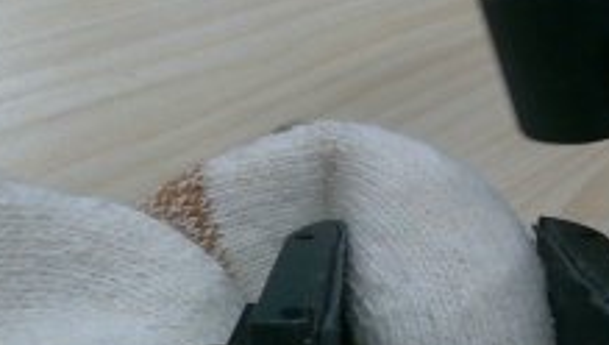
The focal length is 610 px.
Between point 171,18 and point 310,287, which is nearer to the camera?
point 310,287

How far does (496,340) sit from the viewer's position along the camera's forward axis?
8.5cm

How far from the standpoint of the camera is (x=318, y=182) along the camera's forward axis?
12.4 centimetres

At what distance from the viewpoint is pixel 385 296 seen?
92mm

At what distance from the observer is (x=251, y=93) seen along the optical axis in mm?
201

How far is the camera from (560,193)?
197mm

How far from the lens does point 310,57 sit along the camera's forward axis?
8.52 inches

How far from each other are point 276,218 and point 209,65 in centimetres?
10.1

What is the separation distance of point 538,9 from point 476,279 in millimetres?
40

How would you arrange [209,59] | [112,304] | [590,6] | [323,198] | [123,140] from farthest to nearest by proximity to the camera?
[209,59] → [123,140] → [323,198] → [112,304] → [590,6]

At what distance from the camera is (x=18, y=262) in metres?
0.104

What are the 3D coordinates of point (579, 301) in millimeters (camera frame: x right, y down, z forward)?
(38, 18, 78)

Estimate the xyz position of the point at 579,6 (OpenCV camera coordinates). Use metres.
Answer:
(0.035, -0.021, 0.074)

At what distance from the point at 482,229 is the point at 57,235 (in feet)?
0.229

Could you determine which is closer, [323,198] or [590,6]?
[590,6]

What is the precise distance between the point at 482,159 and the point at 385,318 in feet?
0.406

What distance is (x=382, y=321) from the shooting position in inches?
3.55

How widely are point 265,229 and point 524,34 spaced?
5.9 cm

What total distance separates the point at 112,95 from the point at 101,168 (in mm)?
27

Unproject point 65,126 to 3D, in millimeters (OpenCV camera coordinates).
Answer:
(-65, -12, 181)

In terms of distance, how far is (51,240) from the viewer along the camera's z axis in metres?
0.104

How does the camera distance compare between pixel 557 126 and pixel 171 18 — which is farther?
pixel 171 18

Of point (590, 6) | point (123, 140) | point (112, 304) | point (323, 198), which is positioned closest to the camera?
point (590, 6)
